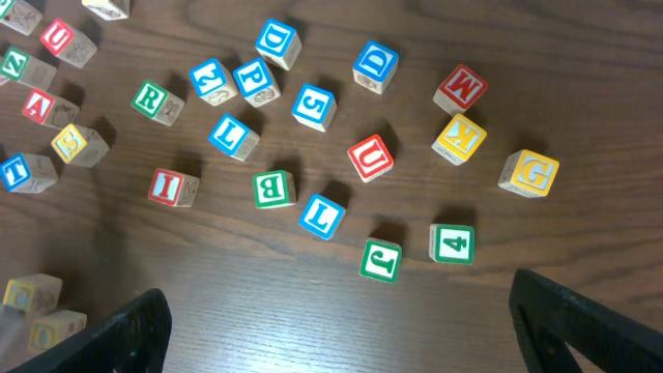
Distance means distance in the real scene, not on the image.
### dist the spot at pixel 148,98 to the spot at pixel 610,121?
Approximately 42 cm

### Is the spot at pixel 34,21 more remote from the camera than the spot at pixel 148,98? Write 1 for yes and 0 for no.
1

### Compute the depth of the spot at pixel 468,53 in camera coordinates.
Approximately 31 cm

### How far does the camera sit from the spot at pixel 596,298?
Approximately 28 cm

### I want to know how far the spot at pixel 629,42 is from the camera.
Approximately 30 cm

